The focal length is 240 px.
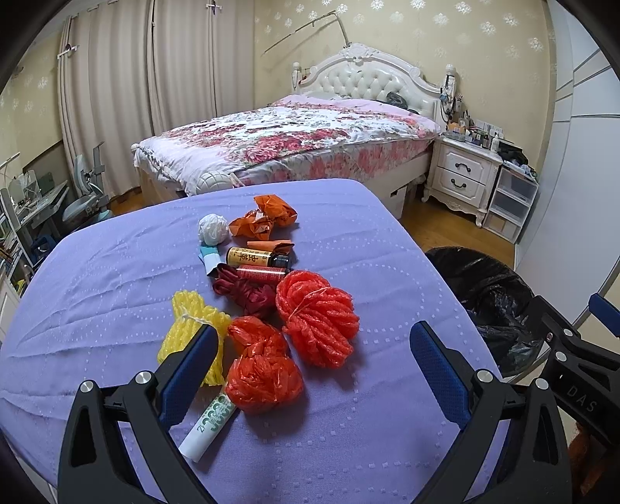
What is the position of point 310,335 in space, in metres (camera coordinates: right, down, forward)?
(-0.002, 0.050, 0.155)

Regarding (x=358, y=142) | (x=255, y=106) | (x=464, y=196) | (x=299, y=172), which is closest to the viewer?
(x=299, y=172)

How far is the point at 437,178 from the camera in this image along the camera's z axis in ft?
5.023

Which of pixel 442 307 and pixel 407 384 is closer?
pixel 407 384

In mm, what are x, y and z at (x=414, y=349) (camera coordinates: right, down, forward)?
(52, 45, 108)

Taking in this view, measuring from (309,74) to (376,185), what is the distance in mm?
2123

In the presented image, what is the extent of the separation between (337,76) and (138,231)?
2.494 meters

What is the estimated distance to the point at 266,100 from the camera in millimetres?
2723

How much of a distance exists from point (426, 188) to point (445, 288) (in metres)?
1.702

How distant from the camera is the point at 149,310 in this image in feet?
0.684

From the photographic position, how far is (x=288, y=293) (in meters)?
0.178

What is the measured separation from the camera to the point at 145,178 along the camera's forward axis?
143.8 centimetres

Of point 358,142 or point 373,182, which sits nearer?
point 358,142

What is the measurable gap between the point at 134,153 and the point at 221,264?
201.3 cm

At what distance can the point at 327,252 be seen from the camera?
0.276 meters

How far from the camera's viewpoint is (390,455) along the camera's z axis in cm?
11.5

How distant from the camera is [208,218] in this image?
0.278 meters
